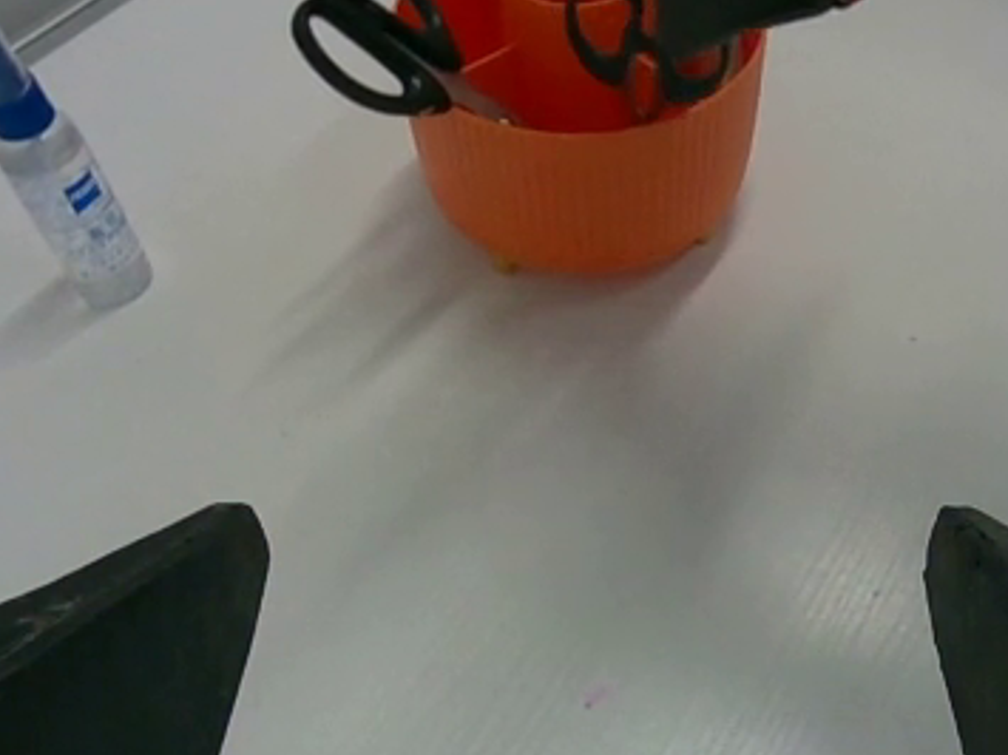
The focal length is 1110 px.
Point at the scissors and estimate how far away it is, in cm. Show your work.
Location: (609, 66)
Endpoints: (566, 3), (712, 96)
Apparent size = √((712 − 566)² + (96 − 3)²) = 173 px
Real size ≈ 6.2 cm
Depth = focal length × real size / apparent size = 1110 × 6.2 / 173 = 39.8 cm
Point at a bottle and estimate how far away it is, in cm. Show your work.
Location: (46, 163)
Endpoints: (13, 184), (83, 141)
Apparent size = √((83 − 13)² + (184 − 141)²) = 82 px
Real size ≈ 3.0 cm
Depth = focal length × real size / apparent size = 1110 × 3.0 / 82 = 40.6 cm
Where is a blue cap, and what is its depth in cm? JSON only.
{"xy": [15, 106], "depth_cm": 39.4}
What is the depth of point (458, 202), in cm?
44.5
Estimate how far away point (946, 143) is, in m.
0.528
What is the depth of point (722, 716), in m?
0.368
